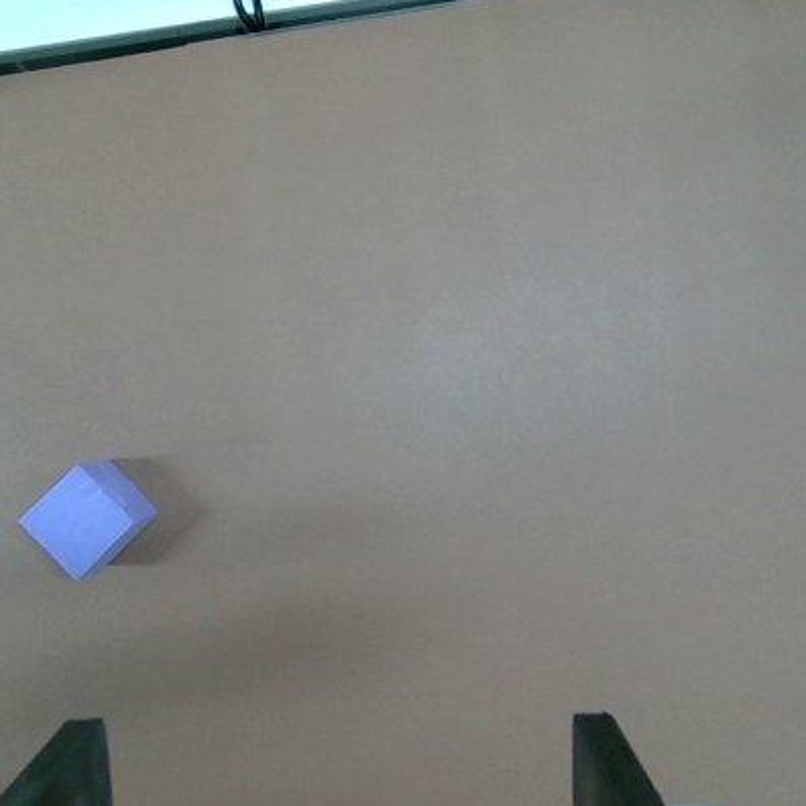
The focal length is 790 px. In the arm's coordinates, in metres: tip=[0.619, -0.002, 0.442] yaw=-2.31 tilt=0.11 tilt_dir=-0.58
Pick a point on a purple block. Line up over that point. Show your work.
Purple block: at (94, 511)
Going straight down, the gripper lands at: (387, 513)
Gap right in the image ~ -0.203 m
Gap up in the image ~ 0.009 m
Image right, in the arm's axes = (cos(yaw), sin(yaw)) = (cos(-2.31), sin(-2.31)) = (-0.674, -0.739)
Image up, in the arm's axes = (-sin(yaw), cos(yaw)) = (0.739, -0.674)
Move = gap right * image right + gap up * image up = -0.203 * (-0.674, -0.739) + 0.009 * (0.739, -0.674) = (0.143, 0.144) m
Target = tip + move = (0.619, -0.002) + (0.143, 0.144) = (0.762, 0.142) m
Distance to move = sqrt(0.143**2 + 0.144**2) = 0.203 m
Lined up before moving (within 0.02 m)? 0.203 >= 0.02, so no
